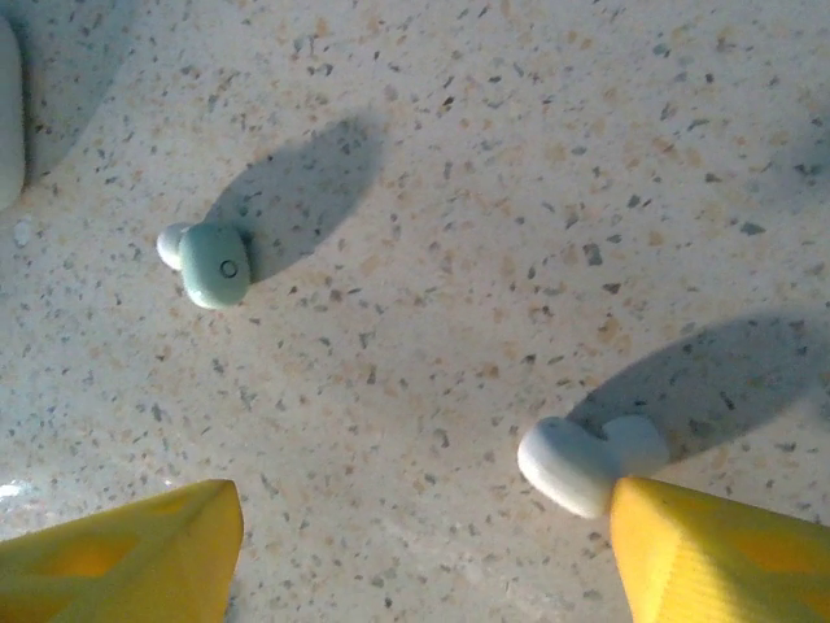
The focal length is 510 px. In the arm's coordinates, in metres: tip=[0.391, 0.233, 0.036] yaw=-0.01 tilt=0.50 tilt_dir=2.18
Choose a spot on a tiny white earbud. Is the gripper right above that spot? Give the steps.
Tiny white earbud: at (575, 466)
Spot straight below the gripper: (456, 462)
Error right in the image ≈ 0.026 m
Error up in the image ≈ 0.005 m
Image right, in the arm's axes = (cos(yaw), sin(yaw)) = (cos(-0.01), sin(-0.01)) = (1.000, -0.010)
Image up, in the arm's axes = (-sin(yaw), cos(yaw)) = (0.010, 1.000)
Move = error right × image right + error up × image up = 0.026 × (1.000, -0.010) + 0.005 × (0.010, 1.000) = (0.026, 0.005) m
New position = tip + move = (0.391, 0.233) + (0.026, 0.005) = (0.417, 0.238) m
Length of the move = √(0.026² + 0.005²) = 0.026 m
Lined up (within 0.02 m)? 0.026 ≥ 0.02, so no
